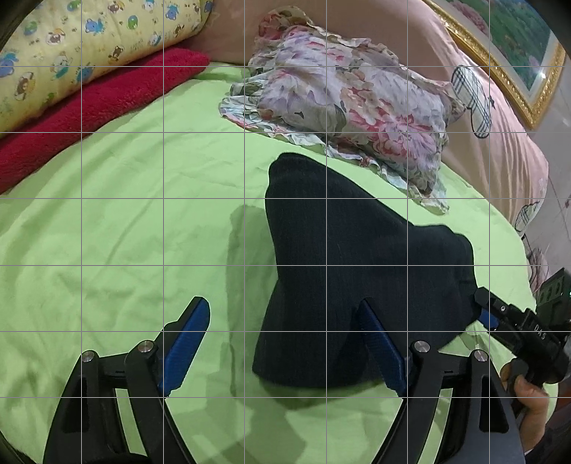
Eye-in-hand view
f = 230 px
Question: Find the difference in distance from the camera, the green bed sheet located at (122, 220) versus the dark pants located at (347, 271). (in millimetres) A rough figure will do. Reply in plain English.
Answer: The distance from the camera to the green bed sheet located at (122, 220) exceeds that to the dark pants located at (347, 271) by 27 millimetres.

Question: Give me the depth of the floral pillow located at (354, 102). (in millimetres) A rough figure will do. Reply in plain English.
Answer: The floral pillow located at (354, 102) has a depth from the camera of 333 millimetres.

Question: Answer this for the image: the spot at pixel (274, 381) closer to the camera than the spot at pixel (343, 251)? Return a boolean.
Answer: true

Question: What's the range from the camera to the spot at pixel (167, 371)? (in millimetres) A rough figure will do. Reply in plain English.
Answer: The depth of the spot at pixel (167, 371) is 59 millimetres.

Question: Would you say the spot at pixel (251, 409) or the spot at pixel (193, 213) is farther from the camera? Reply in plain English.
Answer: Comparing the spot at pixel (193, 213) and the spot at pixel (251, 409), the more distant object is the spot at pixel (193, 213).

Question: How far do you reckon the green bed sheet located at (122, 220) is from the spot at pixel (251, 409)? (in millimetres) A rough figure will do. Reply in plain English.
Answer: The vector from the green bed sheet located at (122, 220) to the spot at pixel (251, 409) has a length of 184 millimetres.

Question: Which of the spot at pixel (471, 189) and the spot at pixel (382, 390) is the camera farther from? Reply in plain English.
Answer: From the camera's viewpoint, the farther of the spot at pixel (471, 189) and the spot at pixel (382, 390) is the spot at pixel (471, 189).

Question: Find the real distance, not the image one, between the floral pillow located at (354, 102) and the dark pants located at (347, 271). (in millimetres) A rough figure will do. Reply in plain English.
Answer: The distance of the floral pillow located at (354, 102) from the dark pants located at (347, 271) is about 326 millimetres.

